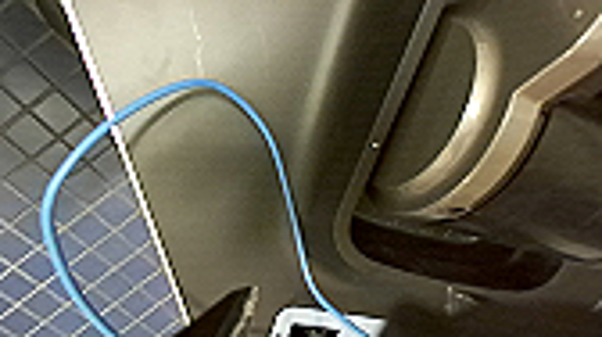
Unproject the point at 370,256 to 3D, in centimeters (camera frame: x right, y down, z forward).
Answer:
(5.1, 5.5, 22.1)

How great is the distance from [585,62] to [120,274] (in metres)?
0.631

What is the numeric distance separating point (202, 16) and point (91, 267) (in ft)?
1.694

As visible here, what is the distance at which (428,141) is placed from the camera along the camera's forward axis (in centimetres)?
16.3

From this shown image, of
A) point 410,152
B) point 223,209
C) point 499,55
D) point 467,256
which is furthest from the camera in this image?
point 467,256

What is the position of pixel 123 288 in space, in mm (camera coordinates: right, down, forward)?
(-302, 195, 559)

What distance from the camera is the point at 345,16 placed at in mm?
201

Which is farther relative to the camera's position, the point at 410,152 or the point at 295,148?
the point at 295,148

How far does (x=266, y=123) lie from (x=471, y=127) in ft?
0.377

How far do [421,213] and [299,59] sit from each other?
0.386ft

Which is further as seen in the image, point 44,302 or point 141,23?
point 44,302

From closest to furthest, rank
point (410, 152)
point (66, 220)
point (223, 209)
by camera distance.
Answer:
point (410, 152)
point (223, 209)
point (66, 220)

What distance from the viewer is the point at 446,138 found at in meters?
0.153

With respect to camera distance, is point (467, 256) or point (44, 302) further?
point (44, 302)

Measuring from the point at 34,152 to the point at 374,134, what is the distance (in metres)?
0.512

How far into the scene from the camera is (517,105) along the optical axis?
0.437 feet

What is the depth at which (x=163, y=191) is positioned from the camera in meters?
0.194

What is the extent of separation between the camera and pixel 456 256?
272 millimetres

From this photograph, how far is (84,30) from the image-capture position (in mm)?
169

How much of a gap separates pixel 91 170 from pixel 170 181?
1.233ft

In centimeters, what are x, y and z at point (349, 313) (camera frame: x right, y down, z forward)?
(4.1, 10.6, 24.8)

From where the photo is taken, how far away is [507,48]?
14.0 cm

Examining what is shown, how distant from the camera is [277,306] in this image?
9.15 inches
